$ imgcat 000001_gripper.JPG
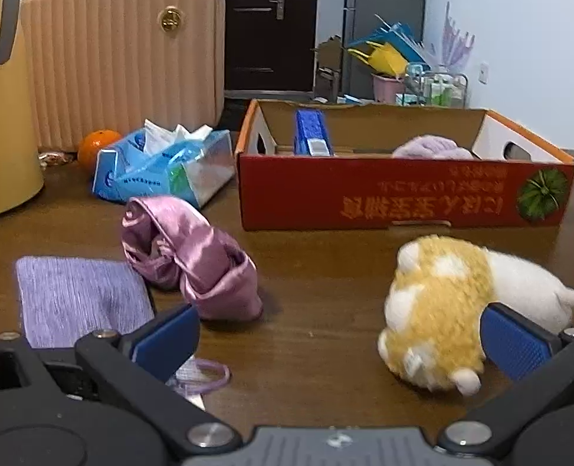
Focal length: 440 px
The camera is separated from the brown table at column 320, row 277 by 0.330 metres.
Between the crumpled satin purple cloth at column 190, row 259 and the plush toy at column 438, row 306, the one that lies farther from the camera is the crumpled satin purple cloth.
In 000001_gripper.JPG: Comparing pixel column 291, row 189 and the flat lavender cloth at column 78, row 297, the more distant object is pixel column 291, row 189.
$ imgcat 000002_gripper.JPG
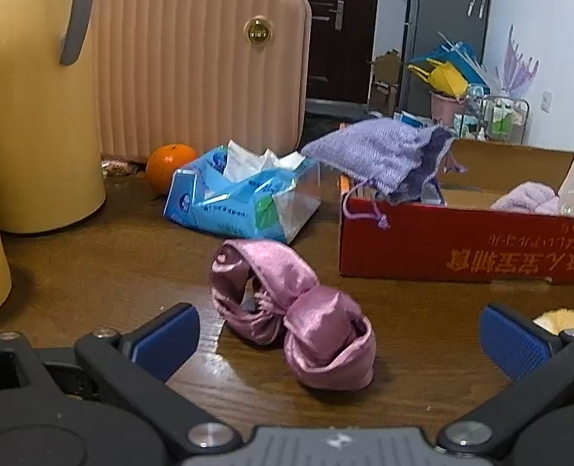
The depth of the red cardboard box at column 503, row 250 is 0.326 metres.
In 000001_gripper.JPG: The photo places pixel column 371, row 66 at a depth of 2.666 metres.
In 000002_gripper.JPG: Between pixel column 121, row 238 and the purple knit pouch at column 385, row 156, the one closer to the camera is the purple knit pouch at column 385, row 156.
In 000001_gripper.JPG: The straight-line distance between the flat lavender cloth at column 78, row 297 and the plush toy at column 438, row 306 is 0.201 metres.
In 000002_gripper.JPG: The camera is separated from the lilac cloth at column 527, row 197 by 0.374 metres.
